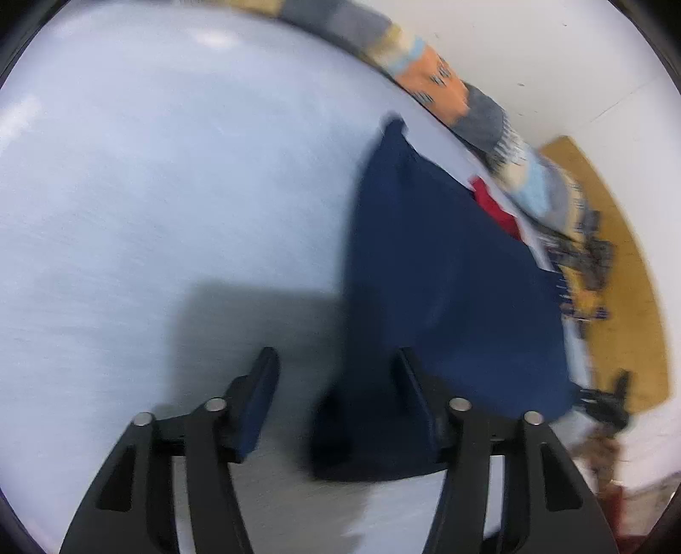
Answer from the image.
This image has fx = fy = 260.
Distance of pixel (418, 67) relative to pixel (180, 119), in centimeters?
around 53.0cm
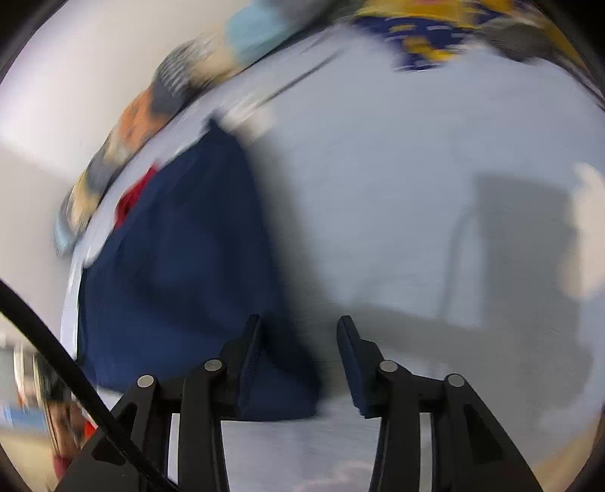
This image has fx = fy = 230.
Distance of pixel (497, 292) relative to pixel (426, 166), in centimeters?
around 9.6cm
